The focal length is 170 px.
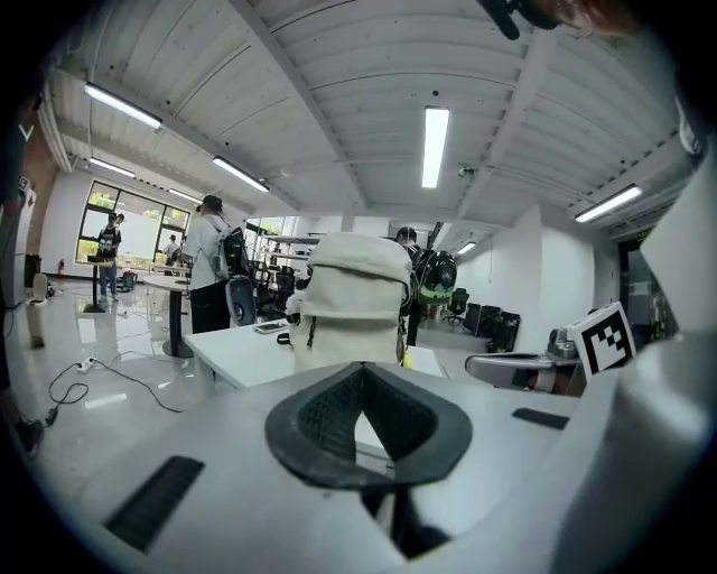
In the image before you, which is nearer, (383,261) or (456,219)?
(383,261)

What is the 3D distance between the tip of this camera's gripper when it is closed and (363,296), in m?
0.305

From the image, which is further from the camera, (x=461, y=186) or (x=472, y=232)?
(x=472, y=232)

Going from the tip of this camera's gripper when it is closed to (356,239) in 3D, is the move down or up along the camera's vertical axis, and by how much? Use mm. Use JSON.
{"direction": "up", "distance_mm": 172}

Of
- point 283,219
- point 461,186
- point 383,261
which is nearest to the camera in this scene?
point 383,261

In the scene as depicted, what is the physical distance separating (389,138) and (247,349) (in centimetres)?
257.2

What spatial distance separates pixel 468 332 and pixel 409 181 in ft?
11.282

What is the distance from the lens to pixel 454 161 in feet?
6.342

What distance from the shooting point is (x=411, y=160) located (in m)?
2.081

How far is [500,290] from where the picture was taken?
3.176 meters

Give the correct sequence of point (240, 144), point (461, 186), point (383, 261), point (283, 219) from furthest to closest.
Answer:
1. point (283, 219)
2. point (461, 186)
3. point (240, 144)
4. point (383, 261)

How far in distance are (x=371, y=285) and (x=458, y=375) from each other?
249.1cm

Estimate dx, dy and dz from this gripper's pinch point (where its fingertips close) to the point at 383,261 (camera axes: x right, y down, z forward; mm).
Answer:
(53, -106, 312)

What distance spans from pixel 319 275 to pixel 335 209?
12.777 feet

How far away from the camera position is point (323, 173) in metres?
2.689

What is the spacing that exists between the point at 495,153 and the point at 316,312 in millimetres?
2580

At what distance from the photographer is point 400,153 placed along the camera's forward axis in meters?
2.020

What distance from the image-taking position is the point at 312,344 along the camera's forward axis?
0.404m

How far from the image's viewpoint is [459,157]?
1808 mm

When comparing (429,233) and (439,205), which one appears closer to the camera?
(439,205)

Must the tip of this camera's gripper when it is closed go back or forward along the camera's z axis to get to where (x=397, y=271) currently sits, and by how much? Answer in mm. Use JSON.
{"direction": "forward", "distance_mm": 306}

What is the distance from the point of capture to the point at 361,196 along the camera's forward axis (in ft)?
10.617

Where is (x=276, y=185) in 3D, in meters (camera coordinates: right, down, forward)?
(-1.802, -2.103, 3.163)

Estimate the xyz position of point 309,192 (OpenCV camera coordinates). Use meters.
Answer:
(-1.098, -2.001, 3.416)

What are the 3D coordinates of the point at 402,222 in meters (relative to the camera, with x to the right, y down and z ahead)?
(1.150, -1.591, 4.277)

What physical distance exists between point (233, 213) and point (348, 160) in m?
4.008

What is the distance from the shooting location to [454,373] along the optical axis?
2.054 meters
